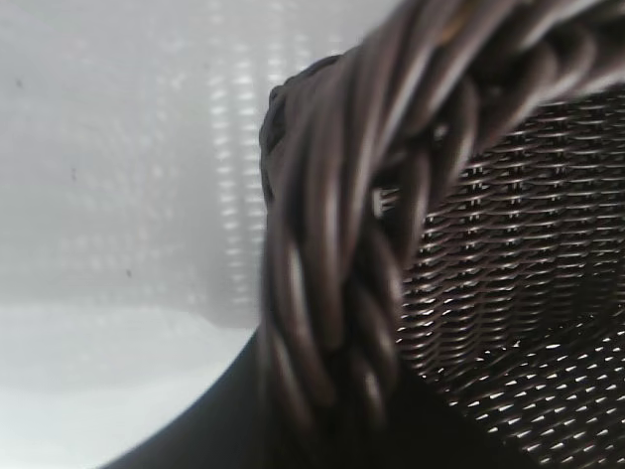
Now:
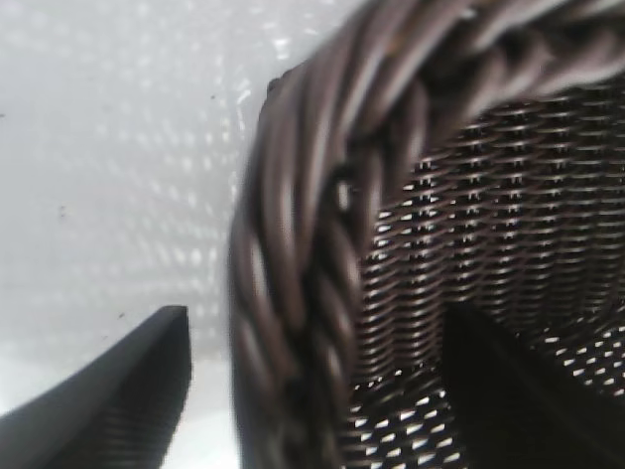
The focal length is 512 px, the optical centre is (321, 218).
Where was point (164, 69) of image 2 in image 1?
[164, 52]
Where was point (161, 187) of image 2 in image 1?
[163, 163]
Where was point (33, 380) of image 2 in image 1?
[48, 345]
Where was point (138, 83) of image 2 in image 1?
[140, 66]
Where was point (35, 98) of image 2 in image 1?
[47, 80]
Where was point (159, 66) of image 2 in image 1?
[159, 49]
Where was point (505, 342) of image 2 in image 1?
on the gripper
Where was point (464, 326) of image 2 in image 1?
on the gripper
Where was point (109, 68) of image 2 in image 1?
[114, 51]
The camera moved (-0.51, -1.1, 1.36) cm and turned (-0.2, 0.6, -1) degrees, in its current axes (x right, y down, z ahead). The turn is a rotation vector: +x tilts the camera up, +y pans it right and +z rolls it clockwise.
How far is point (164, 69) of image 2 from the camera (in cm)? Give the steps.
Match in image 1: (164, 52)
Lens distortion: small
Without the rotation = (164, 52) rotated by (0.2, -0.6, 1) degrees = (161, 47)
Shift in y = 47 - 69 = -22 px
Pixels from centre = 47 - 218 = -171 px
Depth = (focal length * move down - pixels from centre * move ahead) / shift = (512 * (-1.1) - (-171) * 1.36) / (-22) = (-563.2 - (-232.56)) / (-22) = -330.64 / (-22) = 15.0 cm
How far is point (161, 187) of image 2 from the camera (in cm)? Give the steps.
Match in image 1: (163, 163)
Lens distortion: small
Without the rotation = (163, 163) rotated by (0.2, -0.6, 1) degrees = (158, 158)
Shift in y = 158 - 187 = -29 px
Pixels from centre = 158 - 218 = -60 px
Depth = (focal length * move down - pixels from centre * move ahead) / shift = (512 * (-1.1) - (-60) * 1.36) / (-29) = (-563.2 - (-81.6)) / (-29) = -481.6 / (-29) = 16.6 cm
